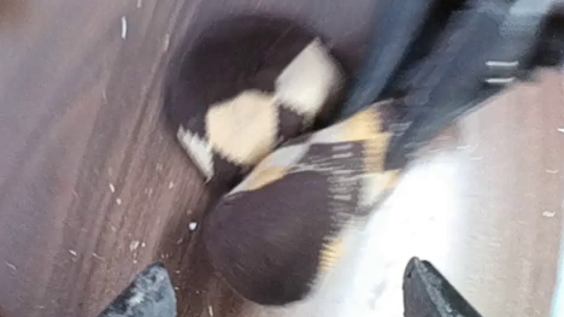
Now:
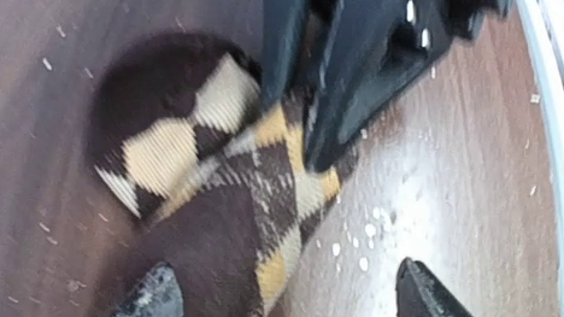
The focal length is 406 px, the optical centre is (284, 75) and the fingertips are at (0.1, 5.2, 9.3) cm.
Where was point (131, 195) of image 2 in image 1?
[207, 162]
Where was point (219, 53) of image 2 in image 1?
[303, 41]
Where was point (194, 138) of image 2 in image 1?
[276, 116]
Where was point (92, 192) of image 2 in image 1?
[163, 157]
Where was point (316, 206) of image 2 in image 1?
[373, 200]
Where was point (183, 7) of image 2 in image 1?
out of view
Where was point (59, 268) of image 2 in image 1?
[122, 227]
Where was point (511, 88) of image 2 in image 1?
[547, 117]
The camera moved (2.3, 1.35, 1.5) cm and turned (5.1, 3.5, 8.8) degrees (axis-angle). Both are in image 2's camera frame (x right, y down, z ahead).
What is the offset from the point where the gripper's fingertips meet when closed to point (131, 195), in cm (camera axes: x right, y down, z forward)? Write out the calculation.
Same point in image 1: (207, 162)
Lens distortion: too large to triangulate
Depth ~ 15.0 cm
Right of the camera ~ -6.1 cm
Down from the camera ~ 4.8 cm
Offset = (right, down, depth) - fingertips = (-6.1, 4.8, 15.0) - (0.1, 5.2, 9.3) = (-6.2, -0.4, 5.7) cm
Between the fingers? no
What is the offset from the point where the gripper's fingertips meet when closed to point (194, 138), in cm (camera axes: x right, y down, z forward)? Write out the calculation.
Same point in image 1: (276, 116)
Lens distortion: small
Without the rotation = (276, 116) rotated by (-5.1, -3.5, -8.8) degrees = (260, 156)
Shift in x = 260 - 194 = 66 px
Pixels from centre = 260 - 284 = -24 px
Depth = (focal length * move right - pixels from centre * move ahead) / shift = (406 * 2.3 - (-24) * 1.5) / 66 = (933.8 - (-36)) / 66 = 969.8 / 66 = 14.7 cm
Right of the camera = (x - centre x) * depth / focal length = (194 - 284) * 14.7 / 406 = -3.3 cm
Down from the camera = (y - centre y) * depth / focal length = (138 - 75) * 14.7 / 406 = 2.3 cm
Offset = (right, down, depth) - fingertips = (-3.3, 2.3, 14.7) - (0.1, 5.2, 9.3) = (-3.4, -2.9, 5.4) cm
Between the fingers? no
